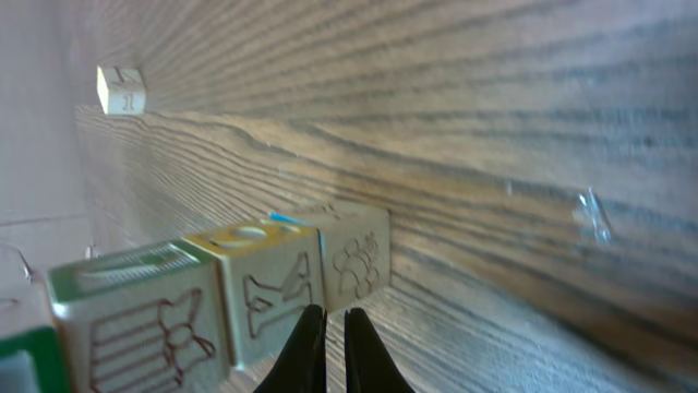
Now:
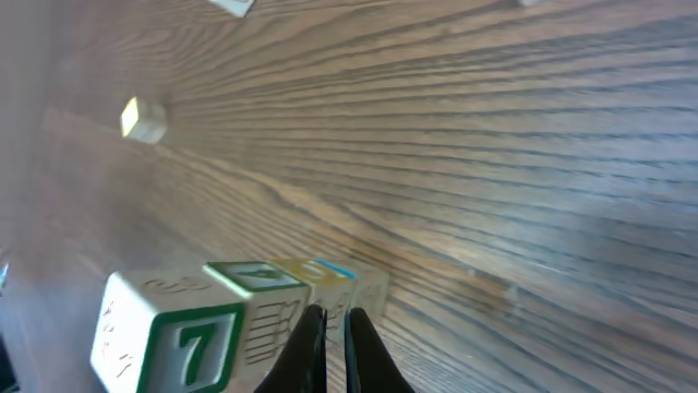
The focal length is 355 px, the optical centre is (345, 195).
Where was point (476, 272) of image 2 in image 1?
[516, 186]
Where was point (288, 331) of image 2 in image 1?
[196, 340]
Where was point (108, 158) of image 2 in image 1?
[119, 142]
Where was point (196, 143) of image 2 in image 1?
[170, 100]
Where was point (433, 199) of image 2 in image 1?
[427, 80]
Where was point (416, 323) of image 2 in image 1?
[437, 279]
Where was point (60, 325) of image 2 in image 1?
hidden
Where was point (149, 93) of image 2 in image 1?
[125, 58]
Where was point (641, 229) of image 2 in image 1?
out of view
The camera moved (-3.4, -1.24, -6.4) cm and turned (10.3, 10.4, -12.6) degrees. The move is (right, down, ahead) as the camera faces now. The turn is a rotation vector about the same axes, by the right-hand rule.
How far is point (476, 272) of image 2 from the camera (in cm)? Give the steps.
In image 1: (516, 186)
Lens distortion: small
With the camera's turn undone = (516, 186) rotated by (-10.3, -10.4, 12.6) degrees = (436, 278)
Disparity in x = 436 - 476 = -40 px
Pixels from centre = 436 - 345 = 91 px
Depth = (focal length * move right - pixels from centre * move ahead) / disparity = (355 * (-3.4) - 91 * (-6.4)) / (-40) = (-1207 - (-582.4)) / (-40) = -624.6 / (-40) = 15.6 cm
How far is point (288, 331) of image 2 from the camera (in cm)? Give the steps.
In image 1: (196, 340)
Lens distortion: small
With the camera's turn undone = (196, 340) rotated by (-10.3, -10.4, 12.6) degrees = (50, 390)
Disparity in x = 50 - 288 = -238 px
Pixels from centre = 50 - 345 = -295 px
Depth = (focal length * move right - pixels from centre * move ahead) / disparity = (355 * (-3.4) - (-295) * (-6.4)) / (-238) = (-1207 - 1888) / (-238) = -3095 / (-238) = 13.0 cm
